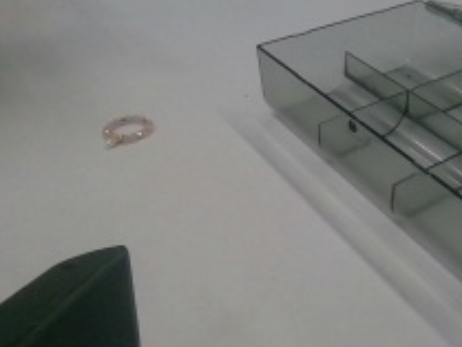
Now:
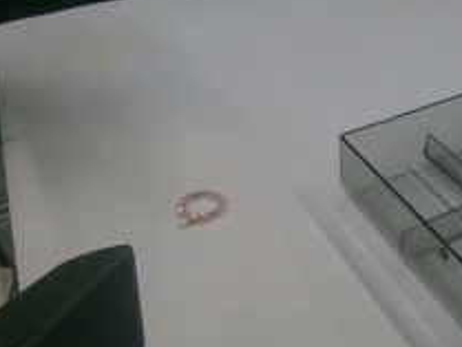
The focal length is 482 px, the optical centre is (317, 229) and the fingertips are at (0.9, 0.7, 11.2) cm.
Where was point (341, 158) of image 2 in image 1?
[260, 67]
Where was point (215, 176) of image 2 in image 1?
[141, 104]
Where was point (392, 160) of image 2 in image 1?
[314, 75]
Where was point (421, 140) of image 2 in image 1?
[340, 58]
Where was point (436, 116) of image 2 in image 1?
[352, 32]
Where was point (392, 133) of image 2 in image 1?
[310, 48]
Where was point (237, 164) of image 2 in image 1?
[164, 94]
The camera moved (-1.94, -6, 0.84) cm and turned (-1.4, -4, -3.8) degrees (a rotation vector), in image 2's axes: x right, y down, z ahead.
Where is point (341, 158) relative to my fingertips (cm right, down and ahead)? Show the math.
Match in image 1: (260, 67)
Lens distortion: small
With the camera's turn undone = (260, 67) rotated by (1.4, 4, 3.8) degrees = (305, 52)
Parallax in y = 52 - 158 = -106 px
Pixels from centre = 52 - 229 = -177 px
Depth = (focal length · move down - pixels from centre · move ahead) / parallax = (482 · (-6) - (-177) · 0.84) / (-106) = (-2892 - (-148.68)) / (-106) = -2743.32 / (-106) = 25.9 cm
Right of the camera = (x - centre x) · depth / focal length = (341 - 317) · 25.9 / 482 = 1.3 cm
Down from the camera = (y - centre y) · depth / focal length = (158 - 229) · 25.9 / 482 = -3.8 cm
From the fingertips = (right, down, depth) - fingertips = (1.3, -3.8, 25.9) - (0.9, 0.7, 11.2) = (0.4, -4.5, 14.7) cm
Between the fingers? no
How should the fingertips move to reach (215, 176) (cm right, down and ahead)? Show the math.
Match in image 1: (141, 104)
Lens distortion: small
With the camera's turn undone = (141, 104) rotated by (1.4, 4, 3.8) degrees = (186, 84)
Parallax in y = 84 - 176 = -92 px
Pixels from centre = 84 - 229 = -145 px
Depth = (focal length · move down - pixels from centre · move ahead) / parallax = (482 · (-6) - (-145) · 0.84) / (-92) = (-2892 - (-121.8)) / (-92) = -2770.2 / (-92) = 30.1 cm
Right of the camera = (x - centre x) · depth / focal length = (215 - 317) · 30.1 / 482 = -6.4 cm
Down from the camera = (y - centre y) · depth / focal length = (176 - 229) · 30.1 / 482 = -3.3 cm
From the fingertips = (right, down, depth) - fingertips = (-6.4, -3.3, 30.1) - (0.9, 0.7, 11.2) = (-7.3, -4.0, 18.9) cm
Between the fingers? no
